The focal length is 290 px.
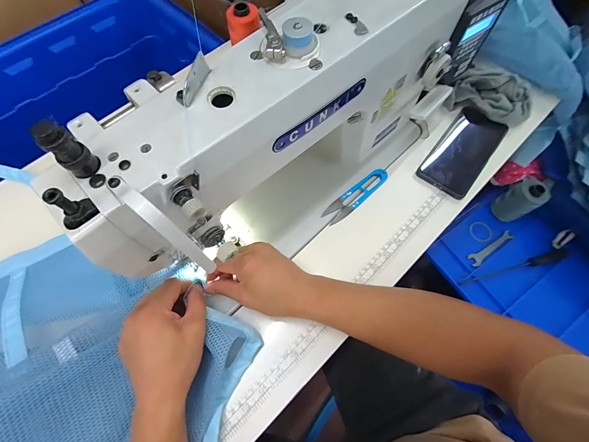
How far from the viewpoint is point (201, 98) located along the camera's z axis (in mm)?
230

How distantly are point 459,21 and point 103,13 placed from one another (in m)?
1.052

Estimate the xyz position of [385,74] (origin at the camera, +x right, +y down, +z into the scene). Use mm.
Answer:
(95, -154, 308)

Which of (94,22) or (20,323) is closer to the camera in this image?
(20,323)

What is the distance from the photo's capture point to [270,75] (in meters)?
0.242

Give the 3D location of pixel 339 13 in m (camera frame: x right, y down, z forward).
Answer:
(0.041, -0.188, 0.266)

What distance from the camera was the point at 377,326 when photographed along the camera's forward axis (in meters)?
0.318

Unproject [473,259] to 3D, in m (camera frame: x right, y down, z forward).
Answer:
(0.416, 0.089, 0.681)

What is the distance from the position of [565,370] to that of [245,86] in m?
0.362

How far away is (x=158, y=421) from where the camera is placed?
26.9cm

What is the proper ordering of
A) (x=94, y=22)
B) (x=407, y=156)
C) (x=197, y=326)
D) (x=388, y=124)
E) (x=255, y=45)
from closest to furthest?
1. (x=255, y=45)
2. (x=197, y=326)
3. (x=388, y=124)
4. (x=407, y=156)
5. (x=94, y=22)

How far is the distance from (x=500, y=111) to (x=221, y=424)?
0.588 m

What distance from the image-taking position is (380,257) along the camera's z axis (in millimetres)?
404

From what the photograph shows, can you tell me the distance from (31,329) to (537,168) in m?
0.988

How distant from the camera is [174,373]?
283mm

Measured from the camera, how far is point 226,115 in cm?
22.7

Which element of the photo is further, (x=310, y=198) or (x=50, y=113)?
(x=50, y=113)

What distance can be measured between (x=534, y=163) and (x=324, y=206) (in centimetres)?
60.4

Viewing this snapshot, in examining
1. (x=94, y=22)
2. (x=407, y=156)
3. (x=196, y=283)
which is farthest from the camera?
(x=94, y=22)

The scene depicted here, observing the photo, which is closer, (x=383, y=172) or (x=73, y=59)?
(x=383, y=172)

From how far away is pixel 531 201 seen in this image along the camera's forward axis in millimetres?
642

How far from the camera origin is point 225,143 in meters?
0.224

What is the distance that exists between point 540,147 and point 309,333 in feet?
2.369
